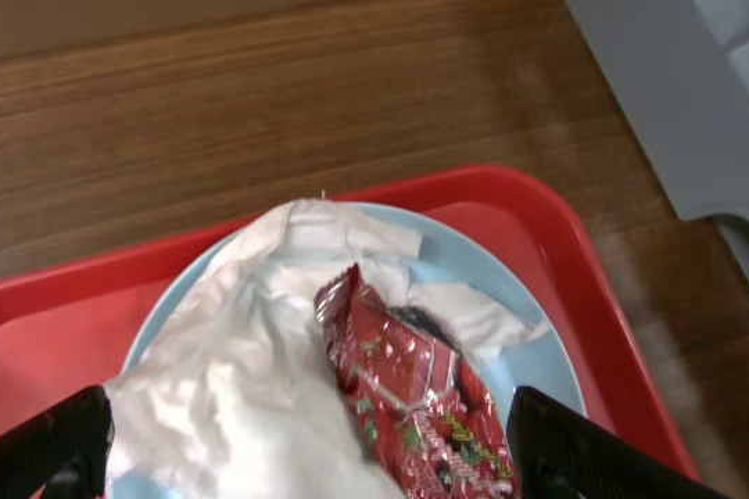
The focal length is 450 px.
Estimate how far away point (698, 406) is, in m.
0.215
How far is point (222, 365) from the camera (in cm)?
14.9
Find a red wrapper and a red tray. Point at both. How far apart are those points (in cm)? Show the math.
Red wrapper: pixel (416, 394), depth ≈ 17.8 cm
Red tray: pixel (28, 340), depth ≈ 18.9 cm
Offset across the image ≈ 16.3 cm
Depth offset = 18.9 - 17.8 = 1.1 cm
Total distance = sqrt(offset across the image^2 + depth offset^2) = sqrt(16.3^2 + 1.1^2) = 16.3 cm
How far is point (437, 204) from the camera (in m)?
0.223
